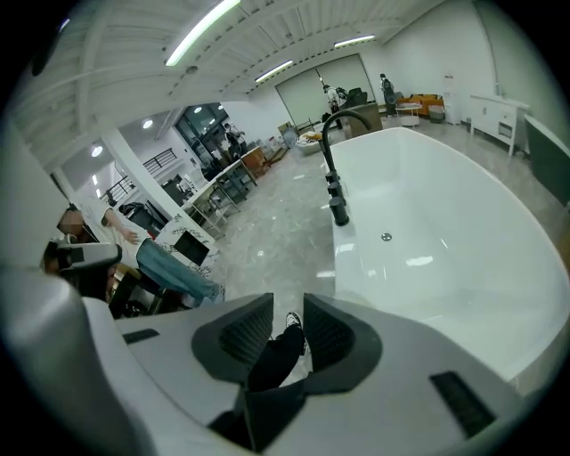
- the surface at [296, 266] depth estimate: 1.07 m
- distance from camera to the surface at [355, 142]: 0.94 m
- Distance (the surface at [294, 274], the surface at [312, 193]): 1.11 m
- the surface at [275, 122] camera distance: 4.68 m
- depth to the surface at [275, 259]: 1.22 m
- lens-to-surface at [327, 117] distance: 4.21 m
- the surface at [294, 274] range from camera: 1.02 m
